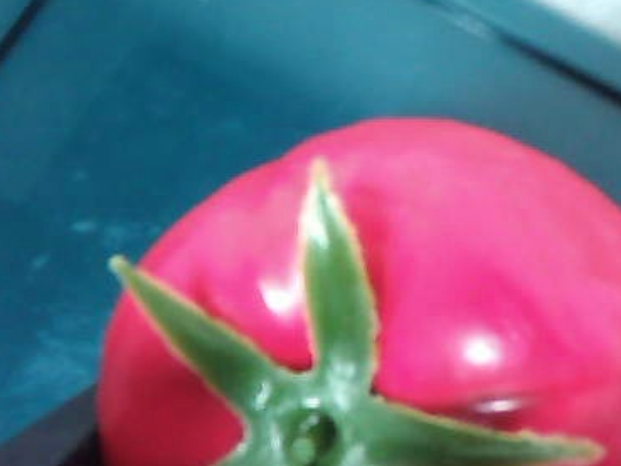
<question>Quick one: depth of the point at column 84, row 59?</question>
<answer>Maybe 17.5 cm.</answer>
<question>Where along the depth axis is the point at column 413, row 157, counting from the camera?</question>
<answer>About 8.9 cm.</answer>
<question>i need the depth for the point at column 534, row 58</question>
<answer>I'd estimate 16.0 cm.</answer>
<question>depth of the point at column 291, row 9</question>
<answer>That's 17.0 cm.</answer>
<question>Tell me the distance between the point at column 329, row 211 and the point at column 413, row 157.</question>
<answer>About 1.4 cm.</answer>
